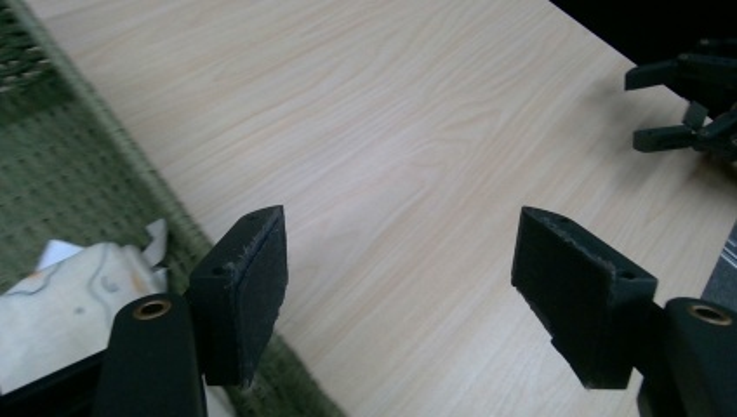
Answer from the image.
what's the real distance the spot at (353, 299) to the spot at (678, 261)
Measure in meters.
0.294 m.
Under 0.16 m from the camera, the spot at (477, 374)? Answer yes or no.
No.
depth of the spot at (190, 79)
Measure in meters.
0.317 m.
